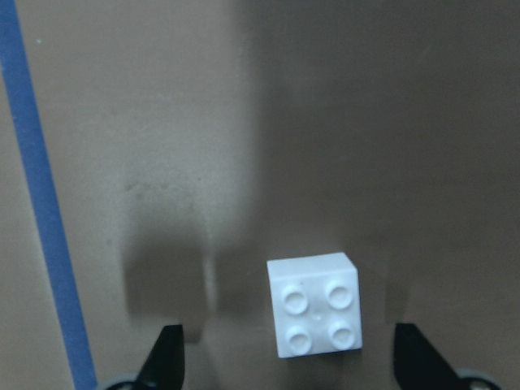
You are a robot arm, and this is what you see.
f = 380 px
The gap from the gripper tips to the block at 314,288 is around 3.0cm.
